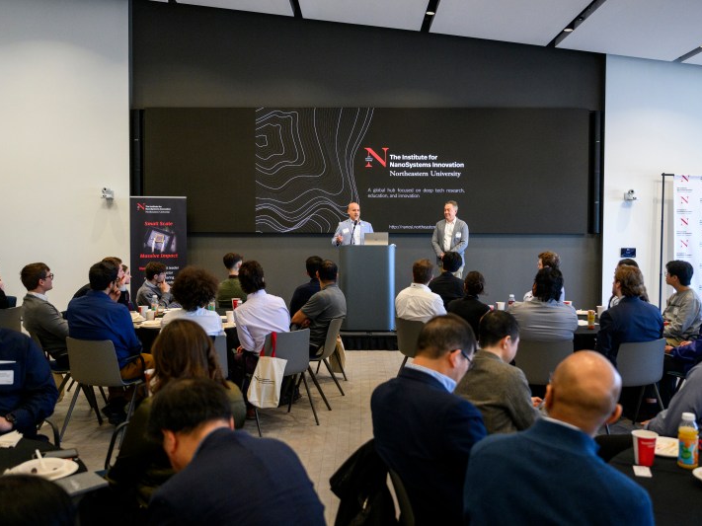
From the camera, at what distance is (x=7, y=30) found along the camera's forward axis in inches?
350

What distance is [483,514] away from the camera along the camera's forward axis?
1.51 metres

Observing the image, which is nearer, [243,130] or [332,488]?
[332,488]

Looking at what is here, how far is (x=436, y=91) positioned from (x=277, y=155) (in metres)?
2.51

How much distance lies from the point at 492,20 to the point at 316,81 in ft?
8.56

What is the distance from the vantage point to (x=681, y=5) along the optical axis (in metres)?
7.19

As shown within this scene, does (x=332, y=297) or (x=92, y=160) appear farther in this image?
(x=92, y=160)

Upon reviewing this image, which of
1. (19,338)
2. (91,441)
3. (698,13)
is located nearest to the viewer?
(19,338)

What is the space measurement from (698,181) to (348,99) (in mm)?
5235

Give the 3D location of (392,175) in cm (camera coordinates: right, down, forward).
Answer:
(60, -127, 903)

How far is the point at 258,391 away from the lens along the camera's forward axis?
14.7ft

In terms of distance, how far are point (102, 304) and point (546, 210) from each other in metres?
6.54

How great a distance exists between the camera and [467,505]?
157cm

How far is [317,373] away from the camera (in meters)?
6.53

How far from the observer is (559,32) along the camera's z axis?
331 inches

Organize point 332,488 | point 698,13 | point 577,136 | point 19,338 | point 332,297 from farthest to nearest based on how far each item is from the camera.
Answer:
point 577,136 → point 698,13 → point 332,297 → point 19,338 → point 332,488

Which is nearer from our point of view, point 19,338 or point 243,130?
point 19,338

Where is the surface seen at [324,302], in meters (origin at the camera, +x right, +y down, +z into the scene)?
(-0.23, 0.34, 5.36)

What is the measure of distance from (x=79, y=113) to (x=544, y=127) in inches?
264

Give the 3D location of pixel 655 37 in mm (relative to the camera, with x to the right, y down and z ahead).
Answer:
(3985, -2963, 8154)

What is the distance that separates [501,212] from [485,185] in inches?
18.0

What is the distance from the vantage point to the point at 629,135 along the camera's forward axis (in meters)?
9.10

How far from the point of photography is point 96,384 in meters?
4.37
